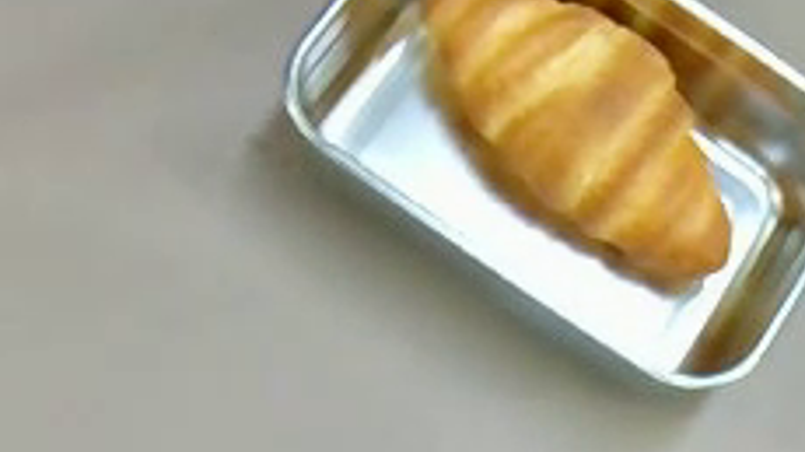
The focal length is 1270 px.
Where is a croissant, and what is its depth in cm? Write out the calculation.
Location: (575, 120)
Edges: (421, 30), (722, 208)
Apparent size = sqrt((722 - 421)**2 + (208 - 30)**2) = 350 px
Physical size ~ 12.9 cm
Depth = focal length * physical size / apparent size = 1270 * 12.9 / 350 = 46.8 cm
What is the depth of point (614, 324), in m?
0.47
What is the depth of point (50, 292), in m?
0.43
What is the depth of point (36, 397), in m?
0.43
